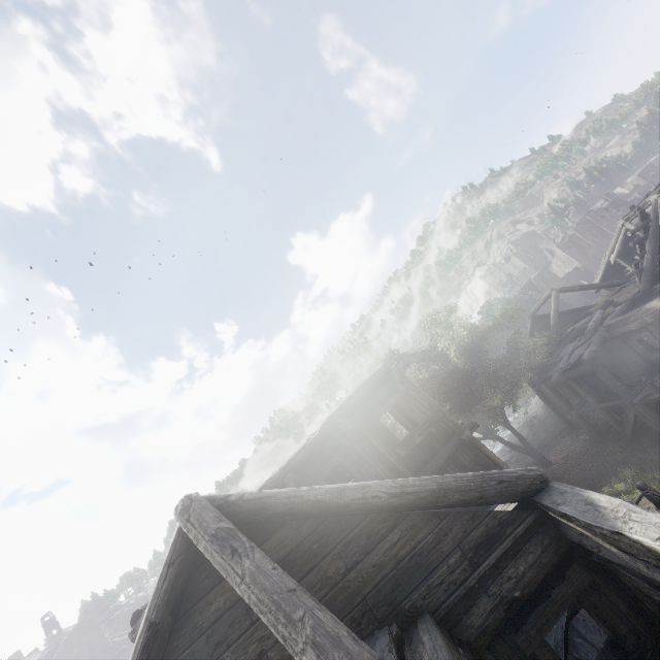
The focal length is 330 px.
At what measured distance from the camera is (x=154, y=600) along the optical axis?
459cm

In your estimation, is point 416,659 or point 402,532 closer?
point 416,659

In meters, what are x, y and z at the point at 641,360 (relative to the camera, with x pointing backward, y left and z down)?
(-17.23, -16.29, 1.59)

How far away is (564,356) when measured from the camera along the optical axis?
19.8 meters

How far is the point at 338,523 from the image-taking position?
4.89m

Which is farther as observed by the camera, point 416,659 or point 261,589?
point 416,659

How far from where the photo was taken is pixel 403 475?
30.7 feet

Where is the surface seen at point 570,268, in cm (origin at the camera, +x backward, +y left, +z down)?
(-7094, -5176, -1319)

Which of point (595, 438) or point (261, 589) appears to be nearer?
point (261, 589)

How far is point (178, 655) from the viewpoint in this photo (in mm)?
4562

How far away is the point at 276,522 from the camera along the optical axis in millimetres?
4977

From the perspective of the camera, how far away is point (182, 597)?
4699mm

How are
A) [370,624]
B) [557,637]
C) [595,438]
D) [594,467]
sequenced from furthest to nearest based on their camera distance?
[595,438] > [594,467] > [557,637] > [370,624]

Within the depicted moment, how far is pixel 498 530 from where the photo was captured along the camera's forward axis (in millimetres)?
4660

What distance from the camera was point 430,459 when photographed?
951cm

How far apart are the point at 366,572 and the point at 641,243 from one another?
70.3ft

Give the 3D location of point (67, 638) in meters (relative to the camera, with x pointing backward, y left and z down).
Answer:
(-72.31, 57.51, 67.68)

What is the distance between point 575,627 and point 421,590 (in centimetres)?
469

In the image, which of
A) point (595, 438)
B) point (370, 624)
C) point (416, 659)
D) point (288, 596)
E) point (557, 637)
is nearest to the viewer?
point (288, 596)

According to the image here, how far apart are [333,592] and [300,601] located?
1.98 meters

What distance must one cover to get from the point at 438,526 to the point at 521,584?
123 centimetres

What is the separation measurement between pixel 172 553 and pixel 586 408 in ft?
76.1

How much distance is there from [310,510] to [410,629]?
75.4 inches
